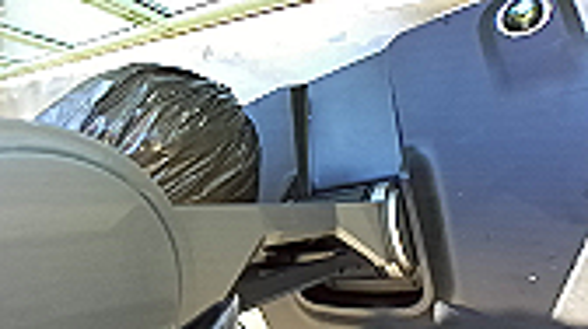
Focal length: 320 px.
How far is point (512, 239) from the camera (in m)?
0.37
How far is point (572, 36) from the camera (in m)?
0.36
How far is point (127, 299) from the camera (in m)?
0.14
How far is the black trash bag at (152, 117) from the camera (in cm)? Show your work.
Physical size ≈ 21.5 cm
Endpoints: (92, 81), (258, 179)
Apparent size = √((258 - 92)² + (179 - 81)²) = 193 px
Depth = focal length · physical size / apparent size = 320 · 21.5 / 193 = 35.6 cm
